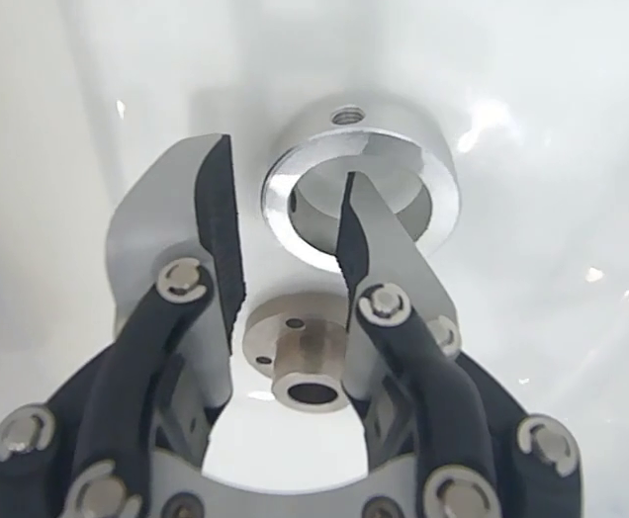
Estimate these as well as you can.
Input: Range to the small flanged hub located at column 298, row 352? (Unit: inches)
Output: 6.7 inches
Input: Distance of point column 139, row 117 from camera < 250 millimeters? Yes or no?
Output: Yes
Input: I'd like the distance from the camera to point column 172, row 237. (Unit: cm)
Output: 8.7 centimeters
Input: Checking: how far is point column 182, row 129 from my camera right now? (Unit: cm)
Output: 12.6 centimeters
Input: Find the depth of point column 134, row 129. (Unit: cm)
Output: 12.6 centimeters
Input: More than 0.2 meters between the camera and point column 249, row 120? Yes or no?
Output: No
